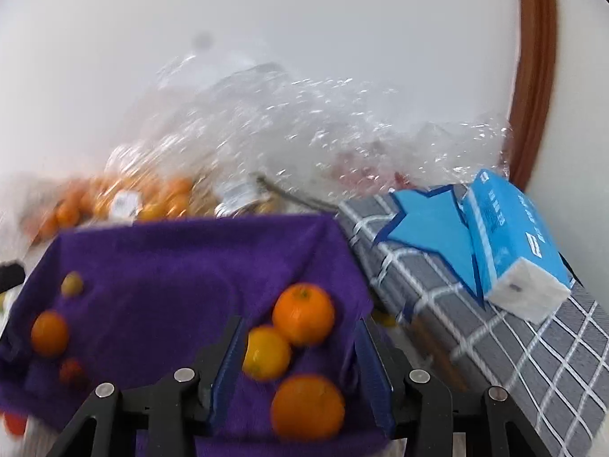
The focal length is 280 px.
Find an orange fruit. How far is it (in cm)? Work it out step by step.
Position in the image: (303, 312)
Edges: (283, 292), (327, 336)
Size in pixels = √((327 − 283)² + (336 − 292)²) = 62 px
Actual size ≈ 4.3 cm
Depth = focal length × actual size / size in pixels = 280 × 4.3 / 62 = 19.4 cm
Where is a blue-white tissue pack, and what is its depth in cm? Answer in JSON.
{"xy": [524, 276], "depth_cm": 16.3}
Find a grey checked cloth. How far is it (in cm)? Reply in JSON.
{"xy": [497, 351], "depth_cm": 14.5}
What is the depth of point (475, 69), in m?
0.31
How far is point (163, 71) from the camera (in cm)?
28.9
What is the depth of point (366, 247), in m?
0.22
